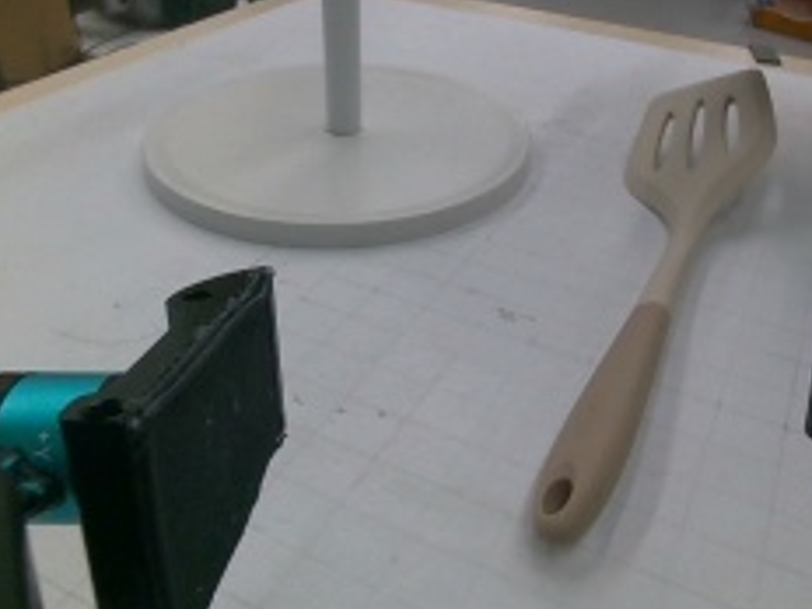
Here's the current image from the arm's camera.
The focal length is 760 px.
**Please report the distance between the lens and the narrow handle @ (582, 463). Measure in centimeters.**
Looks like 22.4 cm.

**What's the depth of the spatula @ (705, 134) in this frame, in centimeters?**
Around 39.8 cm.

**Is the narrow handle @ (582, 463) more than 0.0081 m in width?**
Yep.

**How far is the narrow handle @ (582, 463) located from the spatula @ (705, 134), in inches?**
Best guess: 9.3 in.

